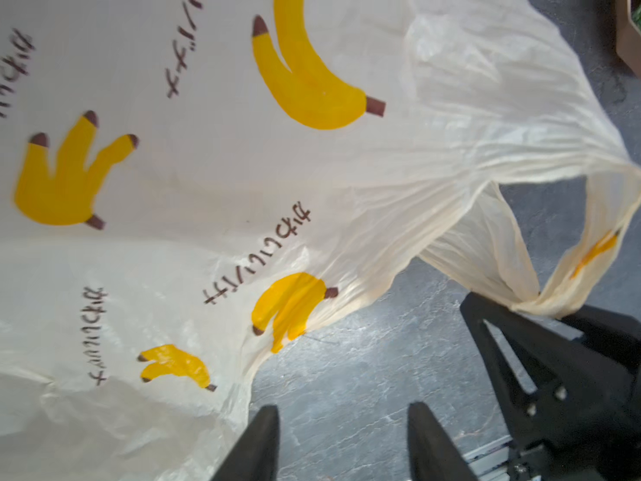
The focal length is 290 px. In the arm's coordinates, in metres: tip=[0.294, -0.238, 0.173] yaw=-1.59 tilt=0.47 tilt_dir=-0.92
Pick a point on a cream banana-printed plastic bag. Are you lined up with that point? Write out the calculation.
Cream banana-printed plastic bag: at (91, 311)
Going straight down, the gripper lands at: (273, 310)
Offset right in the picture ≈ -0.103 m
Offset up in the picture ≈ 0.006 m
Picture right, in the arm's axes = (cos(yaw), sin(yaw)) = (cos(-1.59), sin(-1.59)) = (-0.019, -1.000)
Picture up, in the arm's axes = (-sin(yaw), cos(yaw)) = (1.000, -0.019)
Move = offset right × picture right + offset up × picture up = -0.103 × (-0.019, -1.000) + 0.006 × (1.000, -0.019) = (0.008, 0.103) m
Goal = tip + move = (0.294, -0.238) + (0.008, 0.103) = (0.302, -0.135) m
Distance to move = √(0.008² + 0.103²) = 0.103 m
Lined up (within 0.02 m)? 0.103 ≥ 0.02, so no
